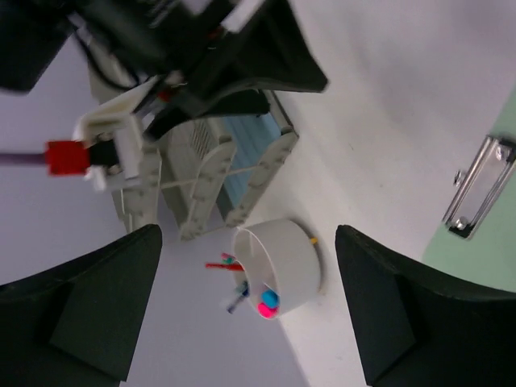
My fingers vs the green clipboard at (482, 260): how far apart, left to right (inches)?
right 8.0 inches
how much further does the gripper need to advance to be level with the green clipboard at (482, 260)
In inches, please.
~2.0 inches
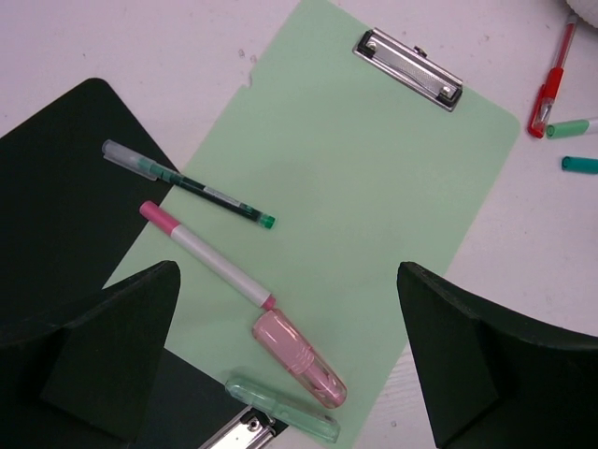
My fingers vs the pink-and-white pen at (212, 259): how far apart, left to right (inches)?
left 2.4 inches
how much further does the gripper need to advance to be level with the pink-and-white pen at (212, 259)
In inches, please.
~2.9 inches
